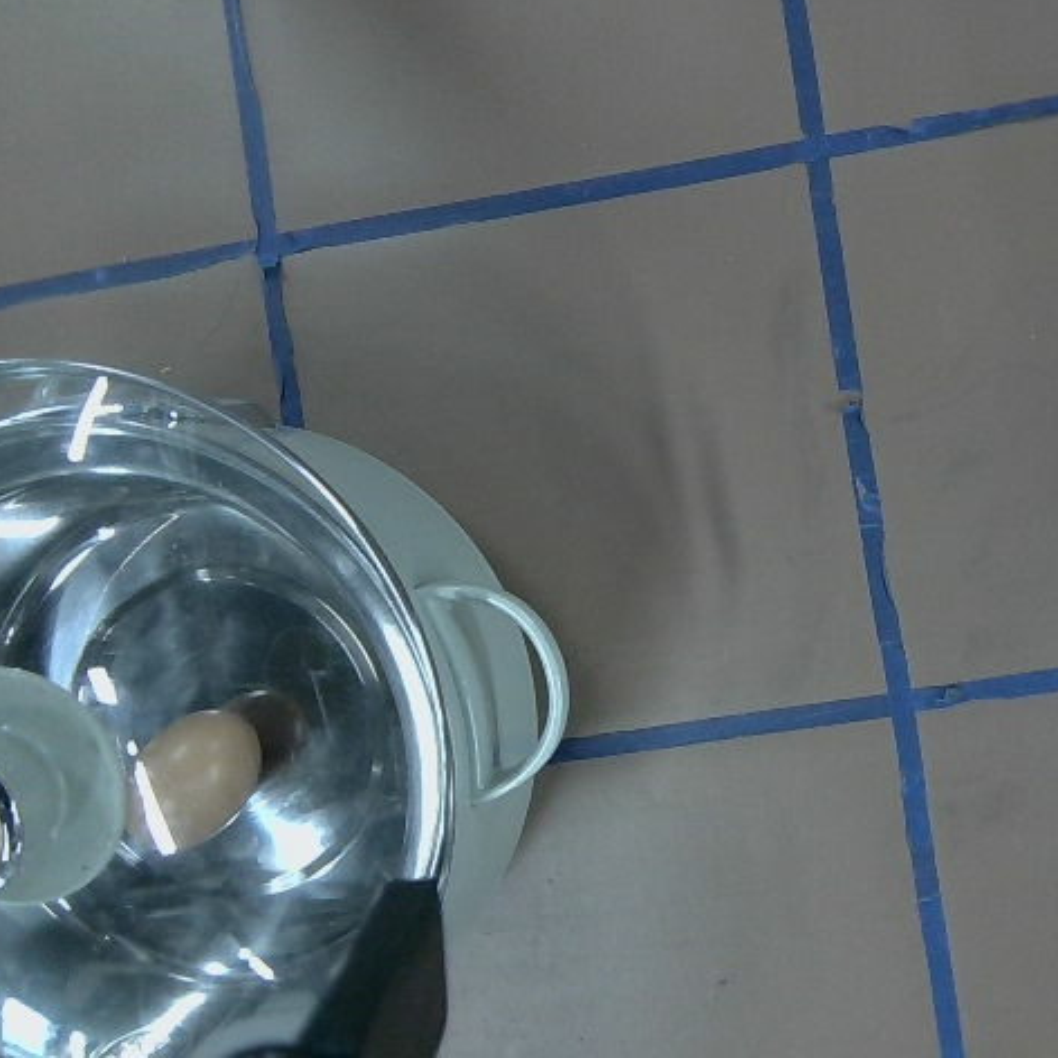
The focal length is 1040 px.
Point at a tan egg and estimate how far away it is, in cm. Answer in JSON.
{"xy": [193, 776], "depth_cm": 38.3}
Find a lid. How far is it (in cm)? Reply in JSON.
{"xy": [155, 563], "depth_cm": 40.8}
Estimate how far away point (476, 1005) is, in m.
0.454
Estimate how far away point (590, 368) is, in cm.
44.6
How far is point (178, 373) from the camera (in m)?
0.459
